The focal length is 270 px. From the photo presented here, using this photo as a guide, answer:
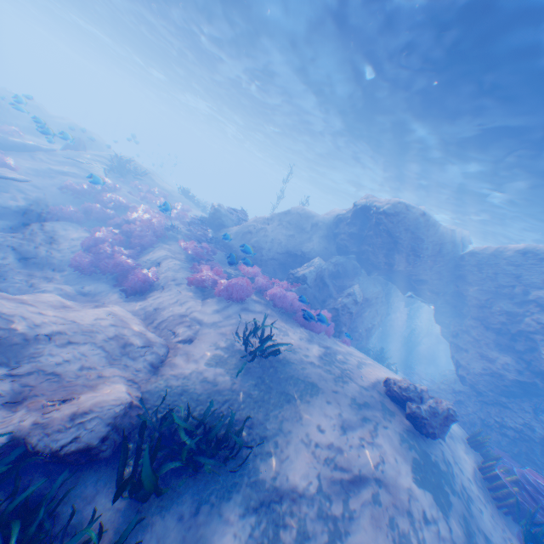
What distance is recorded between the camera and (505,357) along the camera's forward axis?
1132 cm

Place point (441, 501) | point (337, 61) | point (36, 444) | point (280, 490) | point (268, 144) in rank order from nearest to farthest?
point (36, 444) < point (280, 490) < point (441, 501) < point (337, 61) < point (268, 144)

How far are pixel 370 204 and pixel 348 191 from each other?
2630cm

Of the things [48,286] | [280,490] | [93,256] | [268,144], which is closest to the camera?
[280,490]

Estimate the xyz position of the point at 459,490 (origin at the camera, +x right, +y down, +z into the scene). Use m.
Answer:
(4.48, 5.22, 6.51)

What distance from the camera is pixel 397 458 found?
6.12 metres

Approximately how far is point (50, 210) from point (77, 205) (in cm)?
166

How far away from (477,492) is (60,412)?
9.89 metres

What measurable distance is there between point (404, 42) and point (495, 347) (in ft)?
42.3

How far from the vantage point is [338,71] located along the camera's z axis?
13602 mm

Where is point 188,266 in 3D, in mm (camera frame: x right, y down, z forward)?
(-3696, -244, 12008)

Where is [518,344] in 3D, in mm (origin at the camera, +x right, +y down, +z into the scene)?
(10213, 3006, 11250)

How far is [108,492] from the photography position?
410cm

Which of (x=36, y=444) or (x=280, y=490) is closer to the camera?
(x=36, y=444)

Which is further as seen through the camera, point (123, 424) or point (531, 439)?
point (531, 439)

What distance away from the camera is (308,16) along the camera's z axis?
36.7 ft

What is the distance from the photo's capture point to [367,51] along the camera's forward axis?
1126 cm

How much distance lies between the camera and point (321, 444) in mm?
5734

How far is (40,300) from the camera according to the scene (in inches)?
255

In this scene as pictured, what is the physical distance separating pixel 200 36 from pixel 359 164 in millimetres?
15630

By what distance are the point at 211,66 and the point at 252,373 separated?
2489 centimetres

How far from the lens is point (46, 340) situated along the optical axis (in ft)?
18.1

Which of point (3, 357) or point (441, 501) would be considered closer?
point (3, 357)
